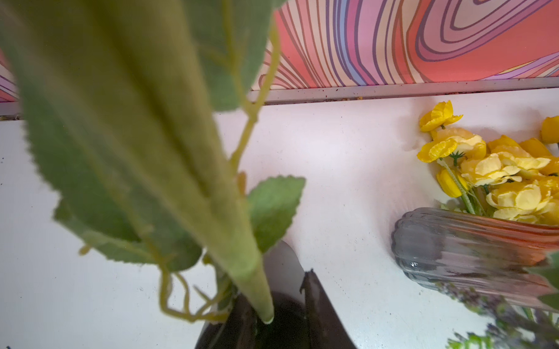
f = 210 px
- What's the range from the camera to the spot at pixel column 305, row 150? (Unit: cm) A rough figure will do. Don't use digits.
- Thirty-four centimetres.
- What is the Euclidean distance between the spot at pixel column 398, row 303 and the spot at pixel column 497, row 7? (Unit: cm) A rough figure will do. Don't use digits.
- Forty centimetres.
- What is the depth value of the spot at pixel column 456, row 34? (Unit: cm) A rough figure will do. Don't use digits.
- Thirty centimetres.
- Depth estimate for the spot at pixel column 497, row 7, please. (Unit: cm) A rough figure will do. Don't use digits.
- Twenty-six centimetres.
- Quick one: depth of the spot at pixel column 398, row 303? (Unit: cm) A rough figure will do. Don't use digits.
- Thirty centimetres.
